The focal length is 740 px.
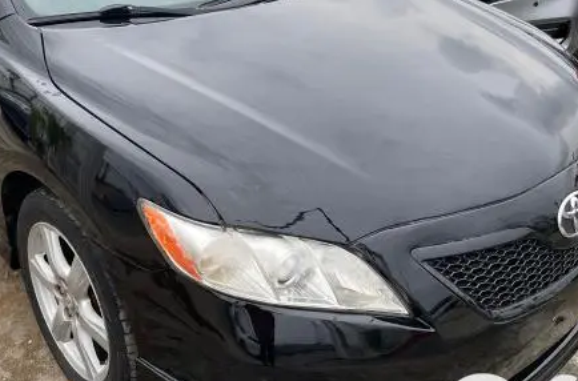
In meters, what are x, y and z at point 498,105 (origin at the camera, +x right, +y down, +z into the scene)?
(0.57, -0.23, 2.10)

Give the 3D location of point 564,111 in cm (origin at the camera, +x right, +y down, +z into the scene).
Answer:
(77, -23, 219)

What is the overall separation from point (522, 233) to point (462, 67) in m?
0.64

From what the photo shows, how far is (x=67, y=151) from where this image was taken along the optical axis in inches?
74.0

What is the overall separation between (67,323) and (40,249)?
239 mm

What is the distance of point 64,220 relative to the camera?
6.40 feet

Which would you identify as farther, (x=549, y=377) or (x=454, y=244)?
(x=549, y=377)

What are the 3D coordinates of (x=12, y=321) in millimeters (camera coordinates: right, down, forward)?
(-985, 471, 2591)

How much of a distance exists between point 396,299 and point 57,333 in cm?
114

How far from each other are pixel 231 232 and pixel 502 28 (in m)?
1.43

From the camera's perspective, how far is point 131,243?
5.70ft

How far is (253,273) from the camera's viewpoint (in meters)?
1.65

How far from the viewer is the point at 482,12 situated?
272 cm

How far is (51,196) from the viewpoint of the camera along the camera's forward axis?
79.2 inches

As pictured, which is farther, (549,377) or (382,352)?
(549,377)

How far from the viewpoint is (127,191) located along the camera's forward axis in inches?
68.5

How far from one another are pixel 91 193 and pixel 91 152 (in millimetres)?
104

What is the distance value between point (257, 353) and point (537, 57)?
1.41m

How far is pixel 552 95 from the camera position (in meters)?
2.24

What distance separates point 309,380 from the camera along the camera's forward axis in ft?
5.40
